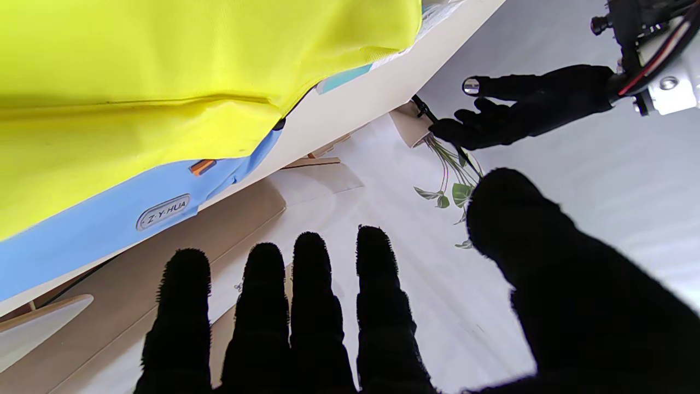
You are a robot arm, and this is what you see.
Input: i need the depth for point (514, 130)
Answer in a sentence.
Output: Point (514, 130) sits about 33.7 cm away.
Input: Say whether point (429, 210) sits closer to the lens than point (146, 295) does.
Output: Nope.
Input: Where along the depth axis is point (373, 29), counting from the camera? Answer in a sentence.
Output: It's roughly 18.0 cm from the lens.
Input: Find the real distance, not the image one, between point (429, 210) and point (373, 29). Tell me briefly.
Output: Looks like 73.5 cm.
